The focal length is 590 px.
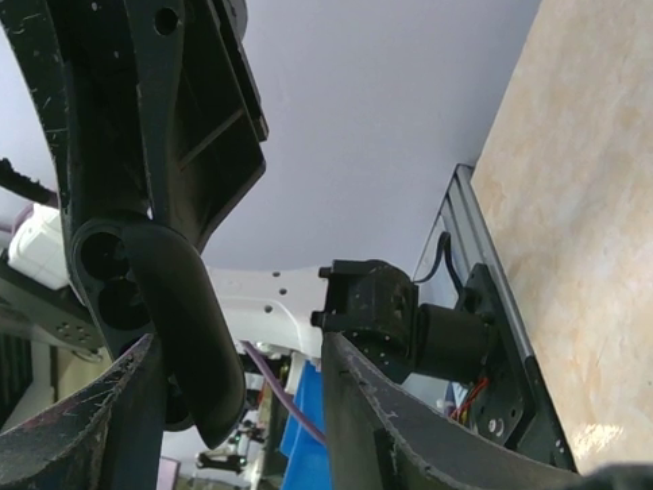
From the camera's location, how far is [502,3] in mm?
661

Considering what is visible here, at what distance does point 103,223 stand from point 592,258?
0.343m

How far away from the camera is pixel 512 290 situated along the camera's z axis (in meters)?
0.520

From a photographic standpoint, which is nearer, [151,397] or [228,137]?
[151,397]

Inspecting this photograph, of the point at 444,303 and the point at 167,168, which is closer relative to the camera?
the point at 167,168

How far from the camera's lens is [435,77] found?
0.706m

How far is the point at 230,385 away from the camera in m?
0.156

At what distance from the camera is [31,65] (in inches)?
7.25

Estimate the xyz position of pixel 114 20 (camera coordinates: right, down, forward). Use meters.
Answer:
(-0.074, -0.077, 0.197)

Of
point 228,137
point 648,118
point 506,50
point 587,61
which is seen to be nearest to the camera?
point 228,137

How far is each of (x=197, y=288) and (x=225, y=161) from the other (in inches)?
2.79

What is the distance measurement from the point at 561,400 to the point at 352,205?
44.5 cm

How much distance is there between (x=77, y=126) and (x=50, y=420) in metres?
0.118

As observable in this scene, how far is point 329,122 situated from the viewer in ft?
2.419

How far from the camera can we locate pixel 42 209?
428 millimetres

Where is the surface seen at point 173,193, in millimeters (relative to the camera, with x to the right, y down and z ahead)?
(-45, -15, 166)

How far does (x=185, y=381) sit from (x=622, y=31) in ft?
1.369

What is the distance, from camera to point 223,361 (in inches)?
6.09

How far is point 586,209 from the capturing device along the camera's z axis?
429mm

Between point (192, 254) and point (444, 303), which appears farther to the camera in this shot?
point (444, 303)

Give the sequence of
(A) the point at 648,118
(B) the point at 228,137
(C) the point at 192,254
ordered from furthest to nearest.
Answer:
(A) the point at 648,118
(B) the point at 228,137
(C) the point at 192,254

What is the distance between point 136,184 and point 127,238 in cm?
6.1

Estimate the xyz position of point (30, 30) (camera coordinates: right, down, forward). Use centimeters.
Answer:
(-9.8, -7.1, 18.4)
